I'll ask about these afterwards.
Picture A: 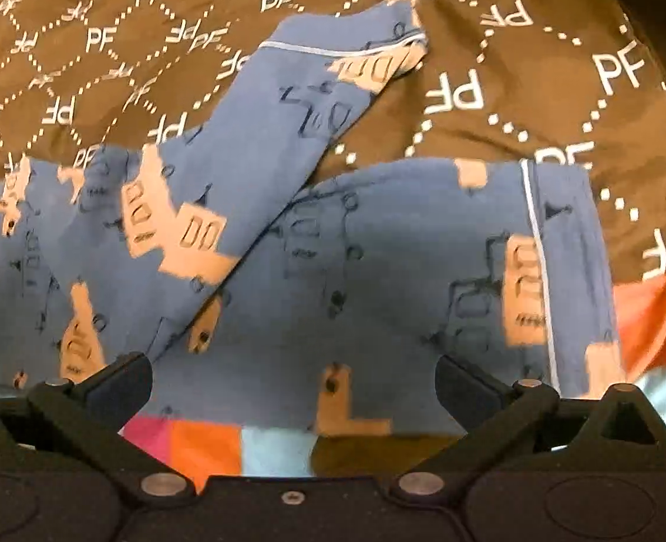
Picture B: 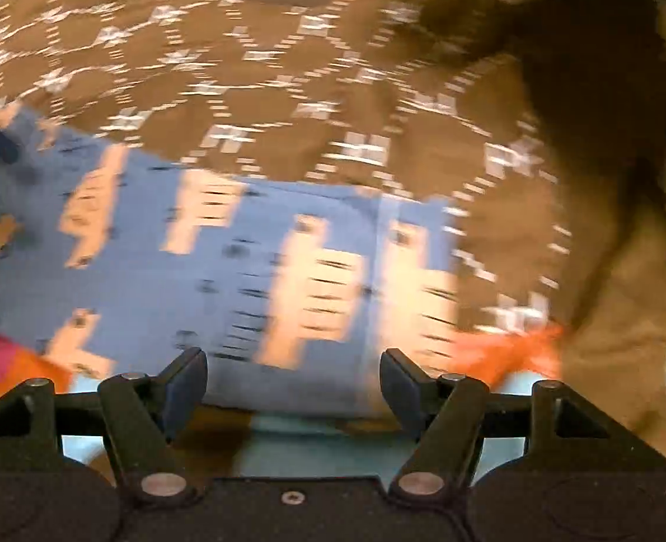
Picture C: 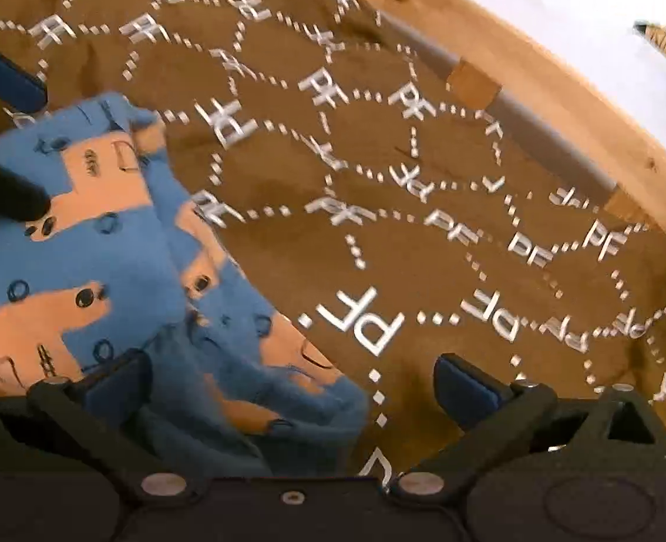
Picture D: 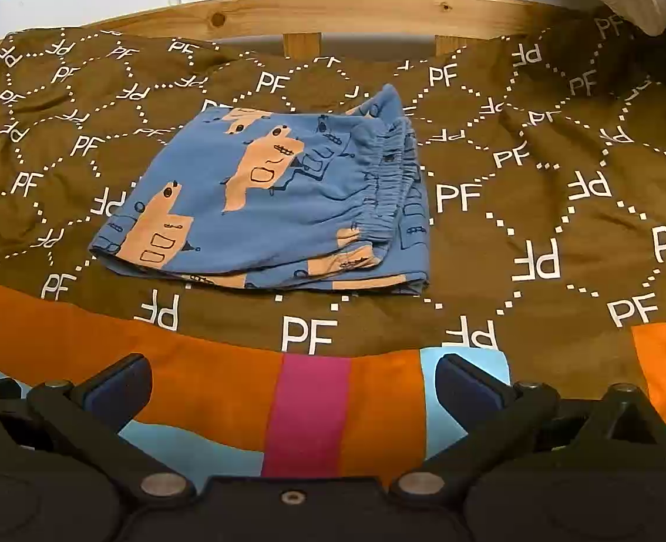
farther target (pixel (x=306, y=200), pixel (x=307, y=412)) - Pixel (x=306, y=200)
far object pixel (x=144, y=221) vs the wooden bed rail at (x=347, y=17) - The wooden bed rail at (x=347, y=17)
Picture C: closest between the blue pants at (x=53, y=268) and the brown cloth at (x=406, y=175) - The blue pants
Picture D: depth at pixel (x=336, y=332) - 268 mm
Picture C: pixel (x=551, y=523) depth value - 46 mm
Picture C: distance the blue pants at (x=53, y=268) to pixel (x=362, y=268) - 135 mm
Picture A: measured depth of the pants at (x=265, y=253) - 251 mm
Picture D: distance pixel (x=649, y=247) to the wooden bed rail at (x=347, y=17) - 419 mm
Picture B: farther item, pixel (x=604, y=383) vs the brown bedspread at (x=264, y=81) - The brown bedspread at (x=264, y=81)
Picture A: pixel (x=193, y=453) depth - 217 mm
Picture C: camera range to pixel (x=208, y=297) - 176 mm
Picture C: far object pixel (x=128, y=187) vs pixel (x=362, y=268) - Pixel (x=362, y=268)
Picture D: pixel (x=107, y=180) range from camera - 358 mm
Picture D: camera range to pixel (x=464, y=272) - 272 mm
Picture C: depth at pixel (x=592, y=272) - 287 mm
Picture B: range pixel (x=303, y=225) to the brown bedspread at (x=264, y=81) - 194 mm
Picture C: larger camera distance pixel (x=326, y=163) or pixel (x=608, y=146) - Pixel (x=608, y=146)
